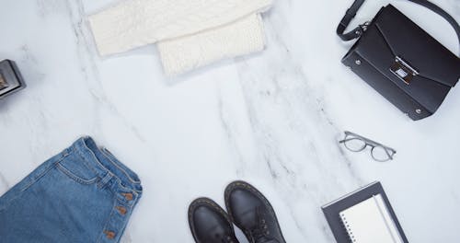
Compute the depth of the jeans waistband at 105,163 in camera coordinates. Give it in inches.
Roughly 54.1 inches.
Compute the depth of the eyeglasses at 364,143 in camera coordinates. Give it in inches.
Roughly 53.7 inches.
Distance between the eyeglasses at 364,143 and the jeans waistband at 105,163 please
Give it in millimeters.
Somewhere around 638 millimeters.
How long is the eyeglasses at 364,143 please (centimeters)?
I'd put the eyeglasses at 364,143 at 13.6 centimeters.
